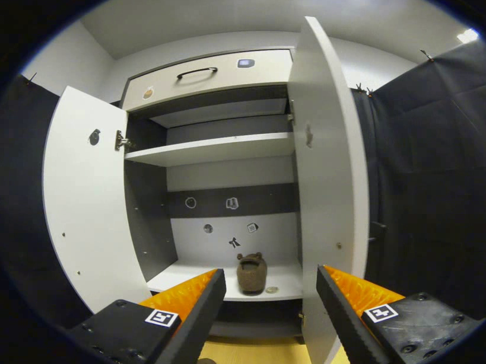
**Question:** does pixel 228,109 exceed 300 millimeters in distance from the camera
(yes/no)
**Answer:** Yes

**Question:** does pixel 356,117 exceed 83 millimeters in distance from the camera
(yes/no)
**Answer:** Yes

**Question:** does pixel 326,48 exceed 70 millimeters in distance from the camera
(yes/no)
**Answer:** Yes

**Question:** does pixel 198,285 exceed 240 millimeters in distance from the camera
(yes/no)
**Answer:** No

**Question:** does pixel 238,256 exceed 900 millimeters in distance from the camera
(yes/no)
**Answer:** No

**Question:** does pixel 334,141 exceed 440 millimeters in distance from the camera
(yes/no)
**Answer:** No

